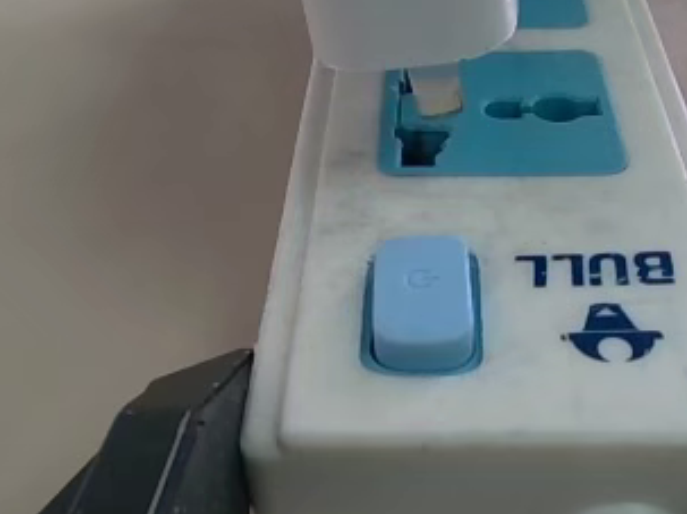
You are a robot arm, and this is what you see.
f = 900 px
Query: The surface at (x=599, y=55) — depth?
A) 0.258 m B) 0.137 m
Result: B)
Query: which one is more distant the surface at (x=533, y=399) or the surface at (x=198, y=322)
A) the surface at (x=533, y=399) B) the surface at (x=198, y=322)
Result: B)
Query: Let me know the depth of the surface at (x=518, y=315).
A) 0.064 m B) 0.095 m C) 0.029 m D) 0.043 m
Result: B)
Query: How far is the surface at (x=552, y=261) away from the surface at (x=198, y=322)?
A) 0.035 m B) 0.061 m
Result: B)
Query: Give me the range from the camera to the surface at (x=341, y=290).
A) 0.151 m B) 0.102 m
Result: B)
